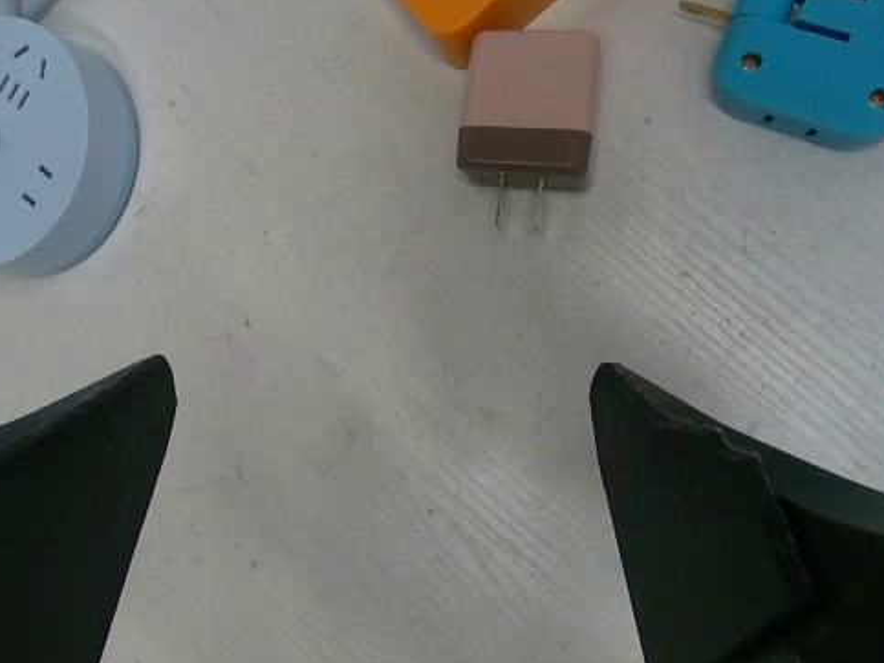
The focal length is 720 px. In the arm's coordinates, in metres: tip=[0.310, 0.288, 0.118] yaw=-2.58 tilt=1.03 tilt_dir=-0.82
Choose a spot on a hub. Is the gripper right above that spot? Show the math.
Hub: at (8, 143)
Going straight down, the gripper lands at: (480, 380)
Offset right in the image ≈ -0.177 m
Offset up in the image ≈ 0.089 m
Image right, in the arm's axes = (cos(yaw), sin(yaw)) = (cos(-2.58), sin(-2.58)) = (-0.846, -0.533)
Image up, in the arm's axes = (-sin(yaw), cos(yaw)) = (0.533, -0.846)
Move = offset right × image right + offset up × image up = -0.177 × (-0.846, -0.533) + 0.089 × (0.533, -0.846) = (0.197, 0.019) m
New position = tip + move = (0.310, 0.288) + (0.197, 0.019) = (0.507, 0.307) m
Length of the move = √(0.197² + 0.019²) = 0.198 m
Lined up (within 0.02 m)? 0.198 ≥ 0.02, so no
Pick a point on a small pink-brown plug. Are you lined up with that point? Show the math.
Small pink-brown plug: at (531, 107)
Going straight down, the gripper lands at: (480, 380)
Offset right in the image ≈ 0.023 m
Offset up in the image ≈ 0.082 m
Image right, in the arm's axes = (cos(yaw), sin(yaw)) = (cos(-2.58), sin(-2.58)) = (-0.846, -0.533)
Image up, in the arm's axes = (-sin(yaw), cos(yaw)) = (0.533, -0.846)
Move = offset right × image right + offset up × image up = 0.023 × (-0.846, -0.533) + 0.082 × (0.533, -0.846) = (0.024, -0.082) m
New position = tip + move = (0.310, 0.288) + (0.024, -0.082) = (0.334, 0.206) m
Length of the move = √(0.024² + (-0.082)²) = 0.085 m
Lined up (within 0.02 m)? 0.085 ≥ 0.02, so no
